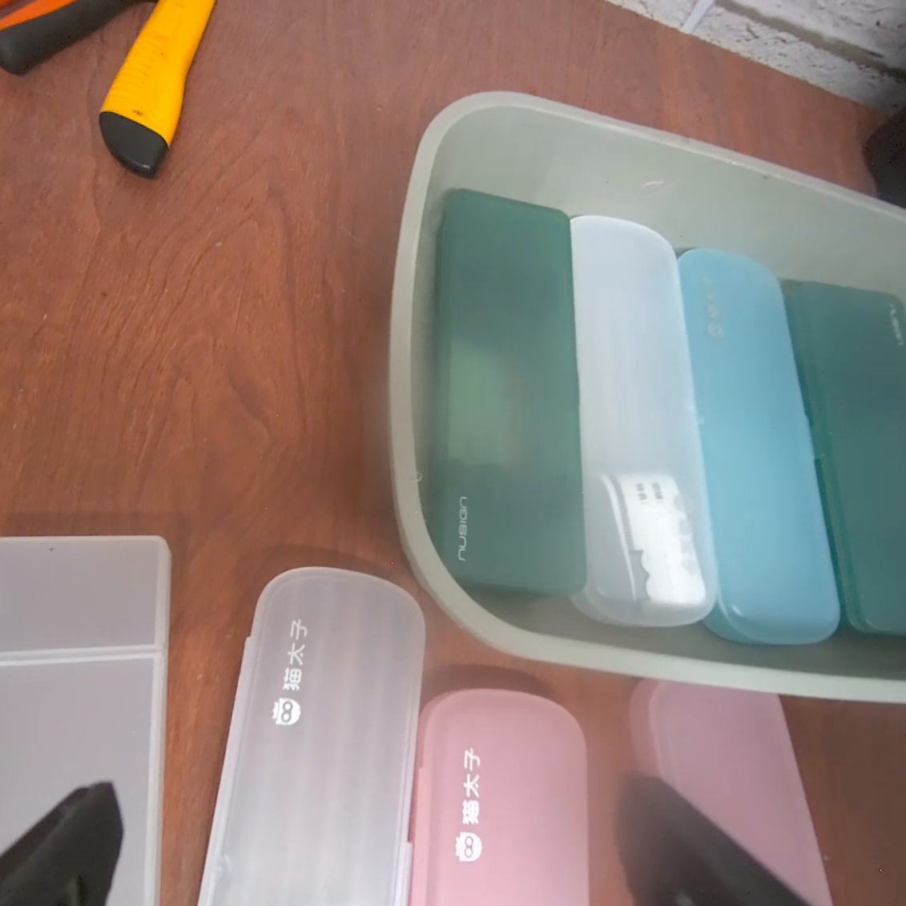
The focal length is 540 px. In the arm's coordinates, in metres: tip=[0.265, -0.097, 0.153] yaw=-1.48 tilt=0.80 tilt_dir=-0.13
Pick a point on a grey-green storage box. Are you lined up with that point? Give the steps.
Grey-green storage box: pixel (698, 675)
Going straight down, the gripper lands at: (303, 728)
Gap right in the picture ~ 0.143 m
Gap up in the picture ~ 0.019 m
Picture right, in the arm's axes = (cos(yaw), sin(yaw)) = (cos(-1.48), sin(-1.48)) = (0.091, -0.996)
Picture up, in the arm's axes = (-sin(yaw), cos(yaw)) = (0.996, 0.091)
Move = gap right * picture right + gap up * picture up = 0.143 * (0.091, -0.996) + 0.019 * (0.996, 0.091) = (0.032, -0.141) m
New position = tip + move = (0.265, -0.097) + (0.032, -0.141) = (0.297, -0.238) m
Distance to move = sqrt(0.032**2 + (-0.141)**2) = 0.145 m
Lined up (within 0.02 m)? 0.145 >= 0.02, so no
